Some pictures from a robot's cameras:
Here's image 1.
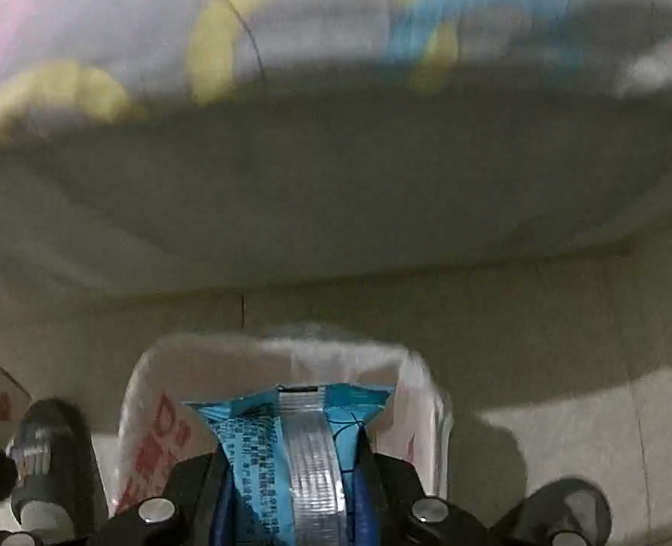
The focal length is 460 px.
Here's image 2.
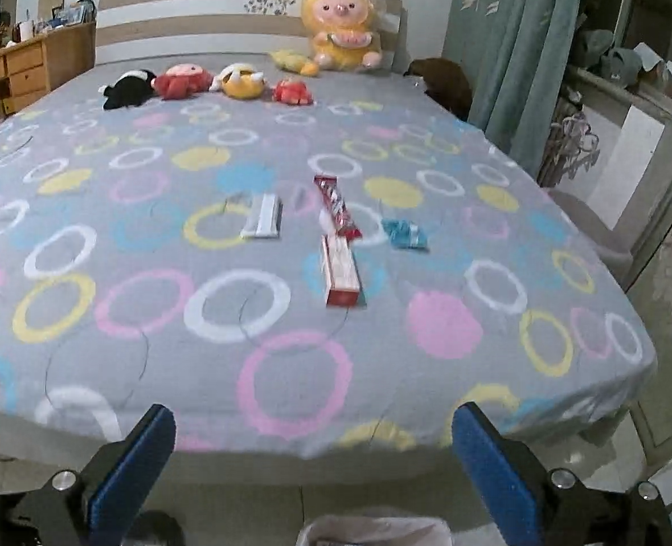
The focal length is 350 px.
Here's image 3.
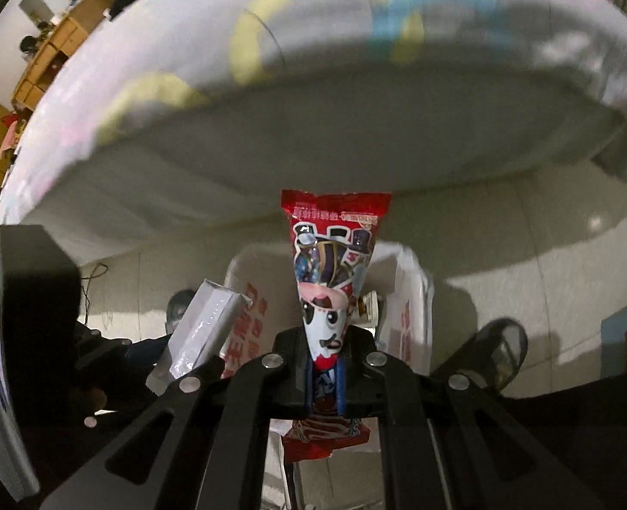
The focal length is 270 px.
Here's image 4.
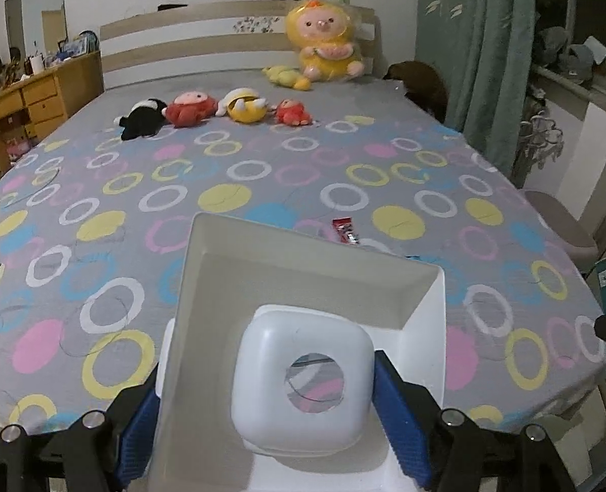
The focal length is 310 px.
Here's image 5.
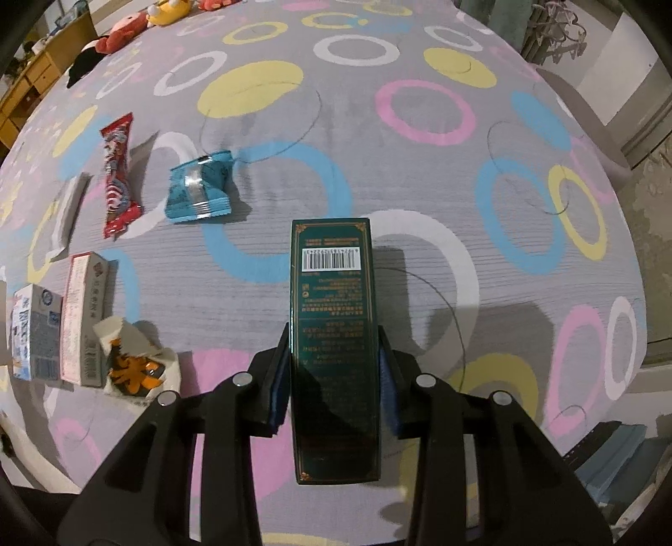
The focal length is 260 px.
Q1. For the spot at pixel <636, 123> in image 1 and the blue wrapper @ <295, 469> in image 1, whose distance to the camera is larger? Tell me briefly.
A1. The spot at pixel <636, 123> in image 1, by depth.

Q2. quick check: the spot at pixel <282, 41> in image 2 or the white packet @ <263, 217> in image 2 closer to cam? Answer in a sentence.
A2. That would be the white packet @ <263, 217> in image 2.

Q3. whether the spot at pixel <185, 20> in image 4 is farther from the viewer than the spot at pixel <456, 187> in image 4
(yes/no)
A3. yes

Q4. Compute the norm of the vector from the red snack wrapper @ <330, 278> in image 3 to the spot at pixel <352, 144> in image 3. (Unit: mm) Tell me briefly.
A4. approx 166 mm

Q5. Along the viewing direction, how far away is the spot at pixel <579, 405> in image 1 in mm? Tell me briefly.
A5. 497 mm or so.

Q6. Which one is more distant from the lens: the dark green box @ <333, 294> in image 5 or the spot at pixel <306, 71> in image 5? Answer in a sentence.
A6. It's the spot at pixel <306, 71> in image 5.

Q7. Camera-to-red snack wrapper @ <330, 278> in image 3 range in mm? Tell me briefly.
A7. Maybe 85 mm.

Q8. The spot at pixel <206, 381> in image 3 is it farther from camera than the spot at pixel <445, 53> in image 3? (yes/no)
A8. no

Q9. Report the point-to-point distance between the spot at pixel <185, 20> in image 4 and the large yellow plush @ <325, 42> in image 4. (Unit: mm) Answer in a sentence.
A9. I get 881 mm.

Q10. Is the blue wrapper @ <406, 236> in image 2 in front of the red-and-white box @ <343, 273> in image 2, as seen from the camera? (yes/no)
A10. no

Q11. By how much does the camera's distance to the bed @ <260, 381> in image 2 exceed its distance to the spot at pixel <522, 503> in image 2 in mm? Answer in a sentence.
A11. Depth difference is 228 mm.

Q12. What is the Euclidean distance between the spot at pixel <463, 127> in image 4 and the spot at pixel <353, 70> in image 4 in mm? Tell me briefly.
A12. ~654 mm

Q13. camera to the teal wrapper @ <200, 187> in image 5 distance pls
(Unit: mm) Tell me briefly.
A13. 139 mm from the camera.

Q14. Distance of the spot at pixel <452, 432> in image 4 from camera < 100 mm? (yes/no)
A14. yes

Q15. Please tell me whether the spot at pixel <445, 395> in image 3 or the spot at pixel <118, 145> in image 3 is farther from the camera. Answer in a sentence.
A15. The spot at pixel <118, 145> in image 3 is further away.

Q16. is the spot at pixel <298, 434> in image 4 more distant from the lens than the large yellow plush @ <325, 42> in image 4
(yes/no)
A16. no

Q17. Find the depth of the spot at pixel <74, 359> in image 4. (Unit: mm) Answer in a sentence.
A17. It's 320 mm away.

